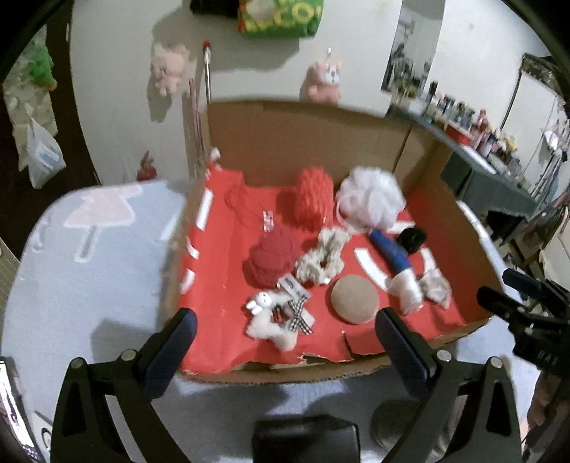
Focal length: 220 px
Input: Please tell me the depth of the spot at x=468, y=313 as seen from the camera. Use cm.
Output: About 20.8 cm.
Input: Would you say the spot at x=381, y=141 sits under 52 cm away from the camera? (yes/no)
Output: Yes.
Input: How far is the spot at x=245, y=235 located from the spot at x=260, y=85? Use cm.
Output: About 97.5 cm.
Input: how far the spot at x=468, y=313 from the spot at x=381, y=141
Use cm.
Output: About 27.4 cm.
